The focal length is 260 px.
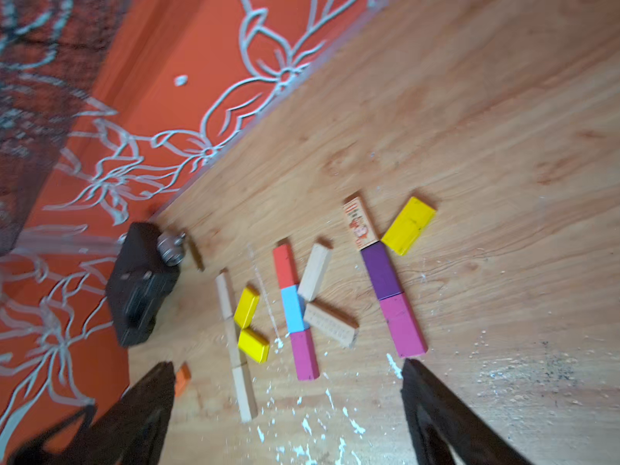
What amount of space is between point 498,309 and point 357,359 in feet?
0.54

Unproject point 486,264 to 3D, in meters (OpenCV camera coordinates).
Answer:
(0.177, 0.030, 0.280)

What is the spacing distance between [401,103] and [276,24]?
21.8cm

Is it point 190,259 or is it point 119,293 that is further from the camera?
point 119,293

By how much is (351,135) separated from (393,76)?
0.08 meters

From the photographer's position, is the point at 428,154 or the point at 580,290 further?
the point at 428,154

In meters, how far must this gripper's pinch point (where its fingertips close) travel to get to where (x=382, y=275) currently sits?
0.24

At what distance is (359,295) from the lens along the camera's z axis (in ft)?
1.15

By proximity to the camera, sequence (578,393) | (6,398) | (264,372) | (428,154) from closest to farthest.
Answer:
(578,393) → (428,154) → (264,372) → (6,398)

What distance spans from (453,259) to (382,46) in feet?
0.91

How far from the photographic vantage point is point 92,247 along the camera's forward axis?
754 mm

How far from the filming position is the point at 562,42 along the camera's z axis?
10.27 inches

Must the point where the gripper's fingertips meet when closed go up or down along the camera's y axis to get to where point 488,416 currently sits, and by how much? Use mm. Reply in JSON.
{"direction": "down", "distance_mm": 116}

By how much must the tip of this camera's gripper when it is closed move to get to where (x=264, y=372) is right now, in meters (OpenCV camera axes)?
(-0.069, 0.165, 0.330)

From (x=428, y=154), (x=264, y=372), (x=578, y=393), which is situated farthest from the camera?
(x=264, y=372)

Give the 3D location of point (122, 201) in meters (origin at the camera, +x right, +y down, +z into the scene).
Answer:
(-0.486, -0.075, 0.631)

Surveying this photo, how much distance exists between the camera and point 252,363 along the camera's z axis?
1.455ft

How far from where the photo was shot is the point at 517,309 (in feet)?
0.86

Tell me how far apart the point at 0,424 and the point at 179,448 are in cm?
38.8

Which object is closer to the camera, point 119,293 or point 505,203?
point 505,203

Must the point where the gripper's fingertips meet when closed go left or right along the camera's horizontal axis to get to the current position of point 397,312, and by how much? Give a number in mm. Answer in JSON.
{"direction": "right", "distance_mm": 105}

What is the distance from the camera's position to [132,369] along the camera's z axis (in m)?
0.69

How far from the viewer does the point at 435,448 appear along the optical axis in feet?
0.28

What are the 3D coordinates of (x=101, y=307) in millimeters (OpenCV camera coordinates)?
(-623, 209, 729)

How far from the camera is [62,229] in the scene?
0.66 metres

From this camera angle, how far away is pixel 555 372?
0.812ft

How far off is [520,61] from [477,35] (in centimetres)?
5.6
